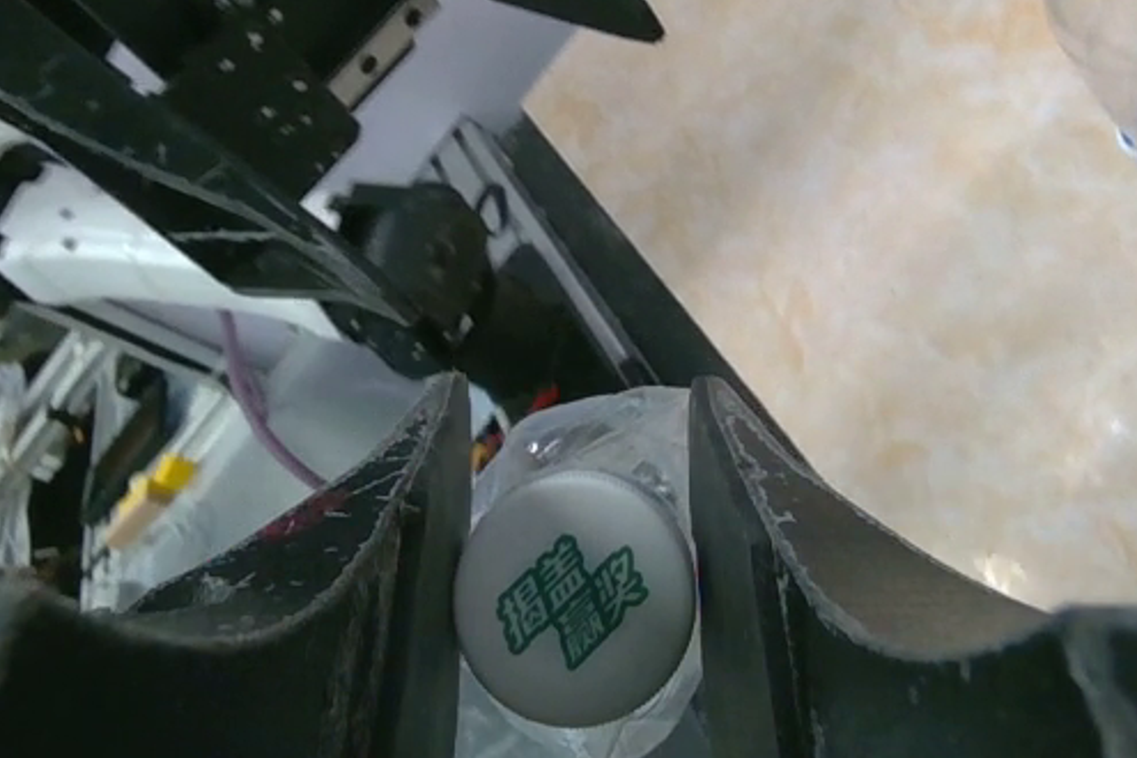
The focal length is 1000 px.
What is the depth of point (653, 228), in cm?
58.6
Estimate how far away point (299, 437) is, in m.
0.779
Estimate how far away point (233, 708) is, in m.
0.047
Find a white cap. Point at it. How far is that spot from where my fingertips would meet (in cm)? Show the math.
Where the fingertips would meet: pixel (589, 394), depth ~ 14.9 cm
White cap: pixel (577, 570), depth ~ 11.8 cm
Forward = object depth - fingertip depth = 11.8 - 14.9 = -3.1 cm
Right of the fingertips ~ -0.1 cm
Down from the fingertips ~ 1.7 cm
Straight-line distance = sqrt(forward**2 + right**2 + down**2) = sqrt((-3.1)**2 + (-0.1)**2 + 1.7**2) = 3.5 cm
